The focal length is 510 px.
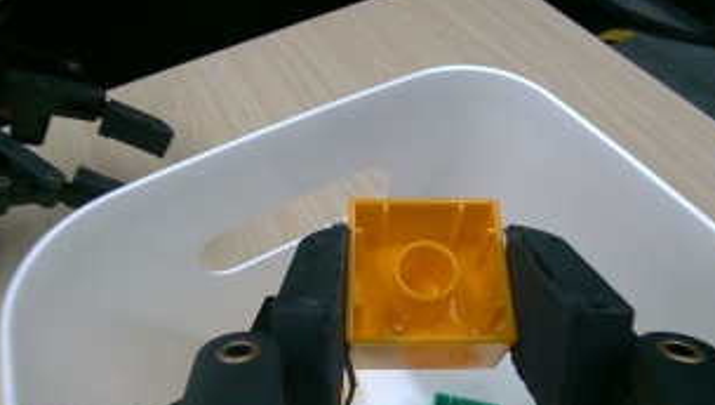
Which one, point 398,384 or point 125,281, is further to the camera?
point 398,384

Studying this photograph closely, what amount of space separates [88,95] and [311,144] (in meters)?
0.184

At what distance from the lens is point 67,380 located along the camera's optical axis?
147 millimetres

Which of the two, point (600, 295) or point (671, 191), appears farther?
point (671, 191)

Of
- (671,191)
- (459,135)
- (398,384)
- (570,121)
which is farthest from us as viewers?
(398,384)

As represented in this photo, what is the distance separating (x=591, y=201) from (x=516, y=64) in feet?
0.906

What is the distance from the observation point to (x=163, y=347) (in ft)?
0.669

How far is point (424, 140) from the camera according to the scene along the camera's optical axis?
0.208 m

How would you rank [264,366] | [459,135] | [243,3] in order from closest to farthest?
[264,366] → [459,135] → [243,3]

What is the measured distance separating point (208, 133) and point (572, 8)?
136.0 cm

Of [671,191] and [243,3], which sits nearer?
[671,191]

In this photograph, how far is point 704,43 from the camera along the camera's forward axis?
4.519 ft

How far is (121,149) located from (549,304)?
0.376 meters

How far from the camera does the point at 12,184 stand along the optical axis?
0.798ft

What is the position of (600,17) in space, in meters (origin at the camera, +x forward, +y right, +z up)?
(1.454, 0.698, 0.528)

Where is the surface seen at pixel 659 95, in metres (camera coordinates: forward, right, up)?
(0.389, 0.235, 0.083)

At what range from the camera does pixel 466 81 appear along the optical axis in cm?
18.9

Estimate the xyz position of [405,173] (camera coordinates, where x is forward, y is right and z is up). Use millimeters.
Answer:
(218, 21, 12)

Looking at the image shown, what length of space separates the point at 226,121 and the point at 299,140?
238 mm

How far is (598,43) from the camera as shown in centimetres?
43.3

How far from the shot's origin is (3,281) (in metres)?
0.323

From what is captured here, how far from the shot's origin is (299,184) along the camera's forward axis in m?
0.194

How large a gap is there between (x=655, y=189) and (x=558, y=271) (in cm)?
9.1
